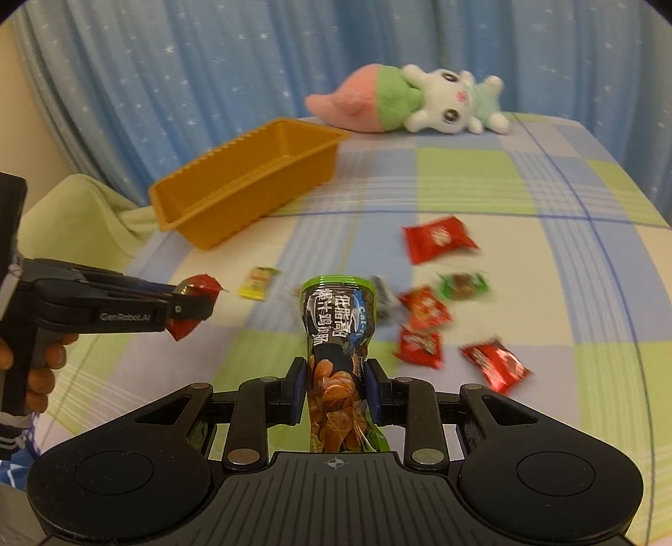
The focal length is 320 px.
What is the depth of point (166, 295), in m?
0.180
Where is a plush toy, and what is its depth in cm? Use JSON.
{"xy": [379, 97], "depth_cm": 44.0}
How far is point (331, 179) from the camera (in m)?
0.428
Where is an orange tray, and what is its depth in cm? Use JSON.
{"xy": [288, 171], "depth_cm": 36.1}
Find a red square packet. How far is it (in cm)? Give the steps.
Position in the image: (421, 349)
Edges: (416, 364), (423, 335)
Apparent size = √((423 - 416)² + (364 - 335)²) = 30 px
Physical size ≈ 2.2 cm
Depth = focal length × physical size / apparent size = 320 × 2.2 / 30 = 23.5 cm
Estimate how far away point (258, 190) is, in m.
0.356
